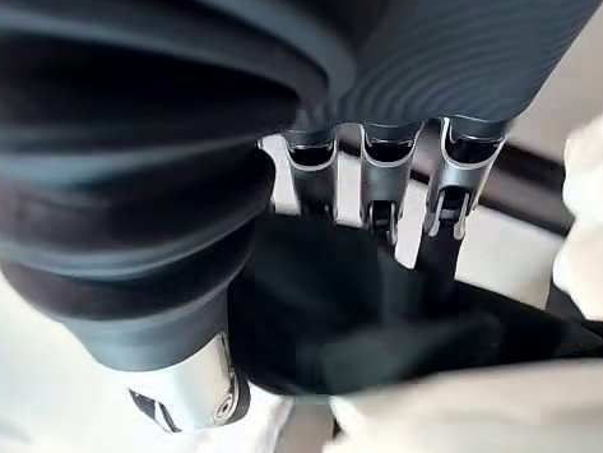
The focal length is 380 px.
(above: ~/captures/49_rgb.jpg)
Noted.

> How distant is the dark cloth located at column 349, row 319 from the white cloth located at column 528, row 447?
5.3 cm
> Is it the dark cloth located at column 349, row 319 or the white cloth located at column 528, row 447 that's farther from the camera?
the dark cloth
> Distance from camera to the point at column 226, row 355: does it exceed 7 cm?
yes
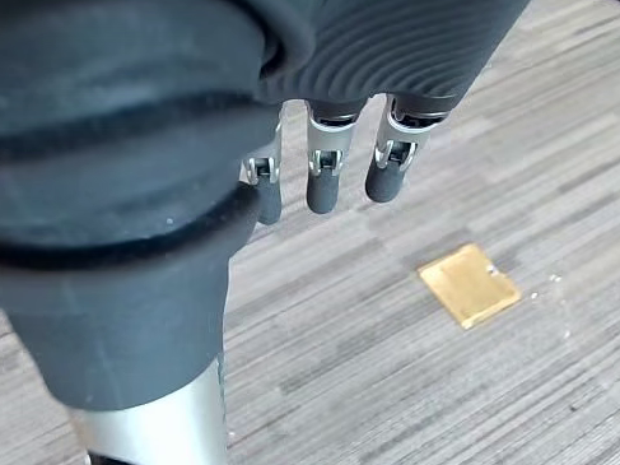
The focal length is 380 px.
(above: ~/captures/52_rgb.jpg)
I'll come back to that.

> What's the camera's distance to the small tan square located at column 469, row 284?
63.2 cm
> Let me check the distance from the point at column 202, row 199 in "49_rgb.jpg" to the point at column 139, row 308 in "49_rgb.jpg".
2.5 cm
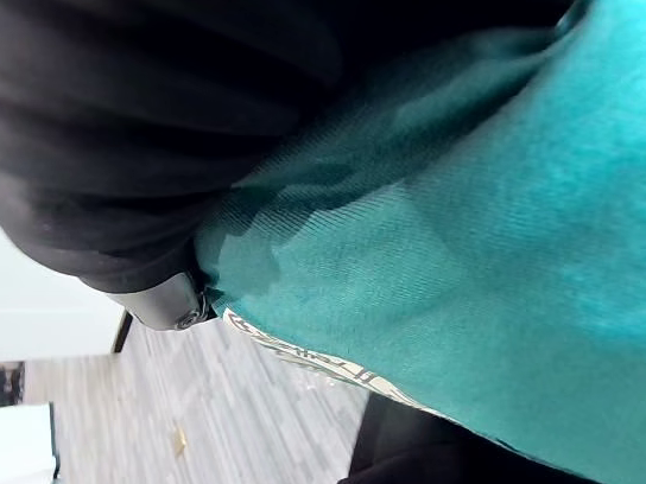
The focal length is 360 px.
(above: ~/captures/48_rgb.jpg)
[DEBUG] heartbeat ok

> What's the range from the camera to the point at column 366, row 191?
7.1 cm
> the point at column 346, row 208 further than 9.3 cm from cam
no
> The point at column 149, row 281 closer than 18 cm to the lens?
yes
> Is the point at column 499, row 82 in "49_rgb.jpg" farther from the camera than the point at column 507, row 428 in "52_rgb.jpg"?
no
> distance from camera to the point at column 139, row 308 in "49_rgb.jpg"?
7.3 cm
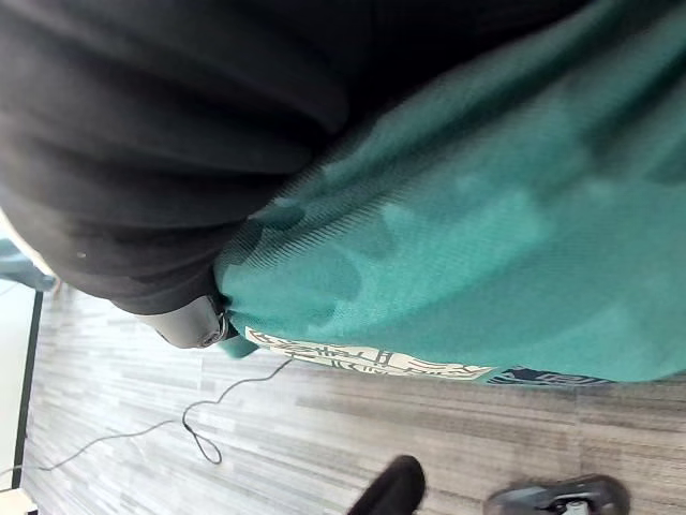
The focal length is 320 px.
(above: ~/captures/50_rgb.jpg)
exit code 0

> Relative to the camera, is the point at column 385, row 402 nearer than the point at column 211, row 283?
no
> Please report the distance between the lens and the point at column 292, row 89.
6.0 cm
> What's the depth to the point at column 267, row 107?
6.3 cm
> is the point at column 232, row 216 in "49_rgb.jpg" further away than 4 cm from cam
yes
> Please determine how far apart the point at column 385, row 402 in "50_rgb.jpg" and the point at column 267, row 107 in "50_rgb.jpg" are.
64.9 cm
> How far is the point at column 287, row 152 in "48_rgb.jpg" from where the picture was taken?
6.9 cm
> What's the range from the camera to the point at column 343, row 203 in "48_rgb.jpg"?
7.2 cm
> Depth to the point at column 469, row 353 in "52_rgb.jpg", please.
57.3 cm
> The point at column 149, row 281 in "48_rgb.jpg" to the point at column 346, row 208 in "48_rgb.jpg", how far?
5.4 cm
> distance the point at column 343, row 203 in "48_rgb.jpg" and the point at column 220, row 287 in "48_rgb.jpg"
4.5 cm
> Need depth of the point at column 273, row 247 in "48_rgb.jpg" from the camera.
8.1 cm
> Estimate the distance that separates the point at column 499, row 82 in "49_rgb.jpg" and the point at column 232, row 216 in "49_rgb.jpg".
5.8 cm
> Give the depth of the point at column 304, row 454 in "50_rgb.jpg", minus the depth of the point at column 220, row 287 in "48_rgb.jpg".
64.6 cm
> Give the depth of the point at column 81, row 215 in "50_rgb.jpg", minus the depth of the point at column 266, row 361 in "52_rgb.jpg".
-47.8 cm
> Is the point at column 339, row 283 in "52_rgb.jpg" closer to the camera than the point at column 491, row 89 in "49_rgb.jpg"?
no
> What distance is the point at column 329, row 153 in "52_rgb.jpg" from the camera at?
16.4 cm
